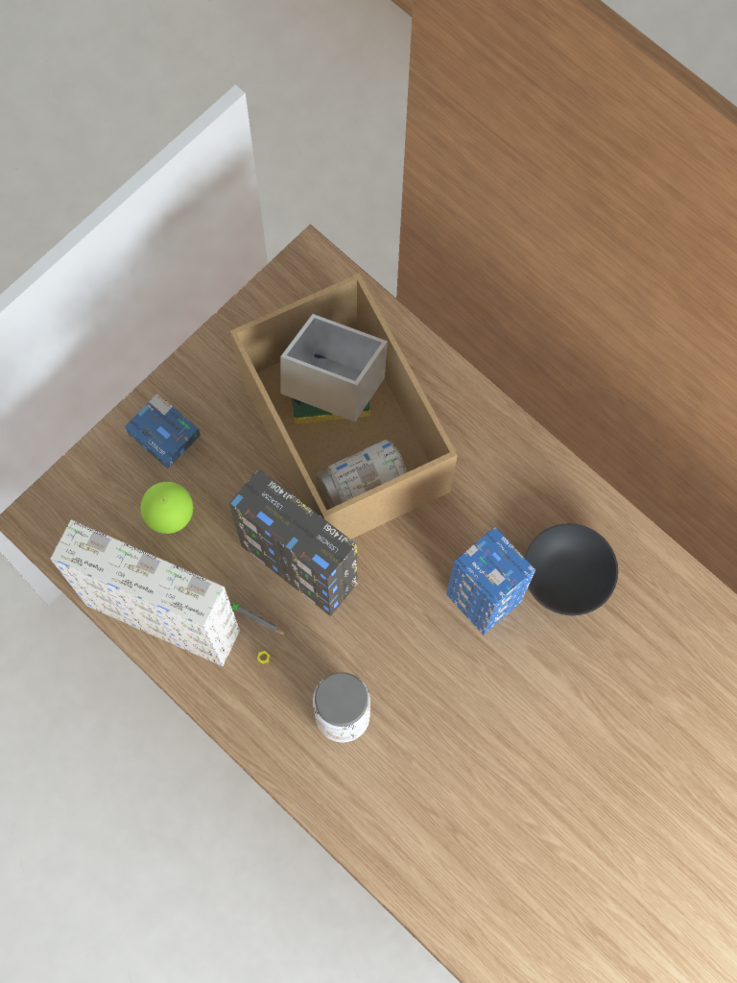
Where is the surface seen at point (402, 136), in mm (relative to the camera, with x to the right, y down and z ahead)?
(77, -799, 3377)

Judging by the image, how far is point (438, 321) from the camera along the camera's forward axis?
9.544ft

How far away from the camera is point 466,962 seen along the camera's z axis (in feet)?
6.53

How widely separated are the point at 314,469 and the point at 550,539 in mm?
357

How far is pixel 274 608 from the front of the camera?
213.3cm

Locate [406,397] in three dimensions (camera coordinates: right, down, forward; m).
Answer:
(0.054, -0.134, 2.143)

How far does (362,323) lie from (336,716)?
60.2cm

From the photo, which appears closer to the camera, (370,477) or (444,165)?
(370,477)

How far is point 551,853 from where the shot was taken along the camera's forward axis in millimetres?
2034

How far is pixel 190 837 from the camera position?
114.78 inches

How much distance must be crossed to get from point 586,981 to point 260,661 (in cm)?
61.3

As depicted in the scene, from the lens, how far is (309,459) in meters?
2.20

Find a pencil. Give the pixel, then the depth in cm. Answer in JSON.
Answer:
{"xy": [257, 619], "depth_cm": 211.9}

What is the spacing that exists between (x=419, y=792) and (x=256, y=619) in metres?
0.33

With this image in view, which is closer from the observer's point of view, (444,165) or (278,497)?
(278,497)

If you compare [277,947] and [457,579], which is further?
[277,947]

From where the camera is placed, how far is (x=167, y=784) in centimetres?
294.5

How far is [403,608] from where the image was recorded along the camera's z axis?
2.13m

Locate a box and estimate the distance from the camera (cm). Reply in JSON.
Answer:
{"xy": [147, 592], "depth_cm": 186.7}
